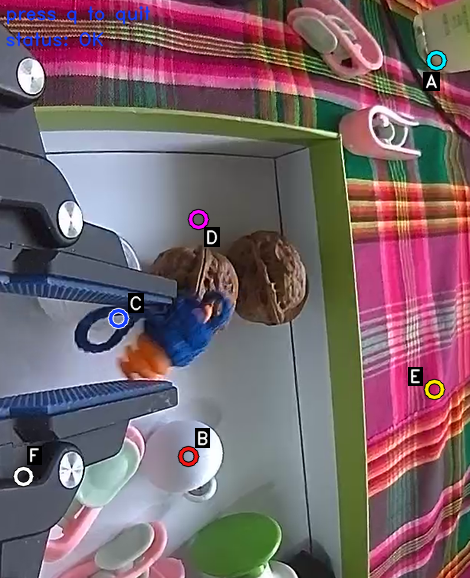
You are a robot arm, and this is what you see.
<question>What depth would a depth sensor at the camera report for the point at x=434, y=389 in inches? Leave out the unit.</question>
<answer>9.8</answer>
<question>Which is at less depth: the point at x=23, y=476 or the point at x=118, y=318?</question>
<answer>point at x=23, y=476</answer>
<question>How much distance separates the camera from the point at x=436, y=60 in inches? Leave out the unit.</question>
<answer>9.9</answer>
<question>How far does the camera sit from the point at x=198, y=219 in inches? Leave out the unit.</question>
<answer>6.5</answer>
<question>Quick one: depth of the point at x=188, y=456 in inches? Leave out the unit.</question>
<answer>5.4</answer>
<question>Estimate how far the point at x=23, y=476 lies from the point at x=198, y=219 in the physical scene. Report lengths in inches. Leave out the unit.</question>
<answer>4.4</answer>
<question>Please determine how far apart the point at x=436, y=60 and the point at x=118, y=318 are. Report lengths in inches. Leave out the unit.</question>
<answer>9.9</answer>
